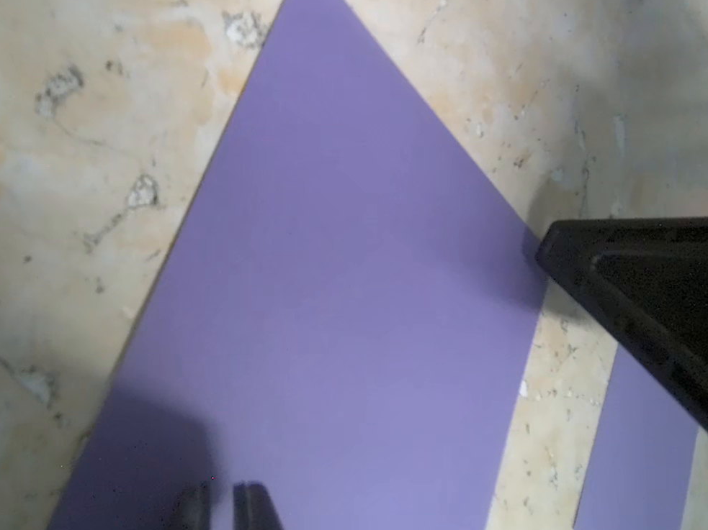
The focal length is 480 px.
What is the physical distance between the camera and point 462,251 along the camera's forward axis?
153 mm

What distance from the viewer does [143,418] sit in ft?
0.273

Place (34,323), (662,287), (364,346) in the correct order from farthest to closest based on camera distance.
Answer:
(662,287), (364,346), (34,323)

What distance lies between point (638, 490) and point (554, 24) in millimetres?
195

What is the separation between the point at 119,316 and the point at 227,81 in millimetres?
49

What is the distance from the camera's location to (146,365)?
0.273 feet

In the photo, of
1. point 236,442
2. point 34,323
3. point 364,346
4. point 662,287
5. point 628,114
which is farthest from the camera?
point 628,114

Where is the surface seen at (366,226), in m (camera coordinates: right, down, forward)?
(0.002, -0.009, 0.123)

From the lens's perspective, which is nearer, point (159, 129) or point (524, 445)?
point (159, 129)

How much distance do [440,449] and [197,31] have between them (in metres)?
0.122

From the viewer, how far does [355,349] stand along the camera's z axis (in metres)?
0.122

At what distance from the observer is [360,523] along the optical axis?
126mm

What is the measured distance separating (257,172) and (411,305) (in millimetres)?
58

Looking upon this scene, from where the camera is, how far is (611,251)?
16.2cm

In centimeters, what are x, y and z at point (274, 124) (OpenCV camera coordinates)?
(-1.7, -2.8, 10.2)

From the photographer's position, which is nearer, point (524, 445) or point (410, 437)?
point (410, 437)

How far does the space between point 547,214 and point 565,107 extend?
0.125ft

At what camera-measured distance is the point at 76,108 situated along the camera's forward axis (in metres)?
0.072

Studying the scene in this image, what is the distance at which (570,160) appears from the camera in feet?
0.657

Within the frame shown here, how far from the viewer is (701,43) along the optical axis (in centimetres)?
30.4

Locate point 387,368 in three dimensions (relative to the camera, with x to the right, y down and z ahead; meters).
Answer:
(0.007, 0.024, 0.131)

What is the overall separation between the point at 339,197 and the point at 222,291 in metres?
0.038

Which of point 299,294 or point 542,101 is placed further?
point 542,101
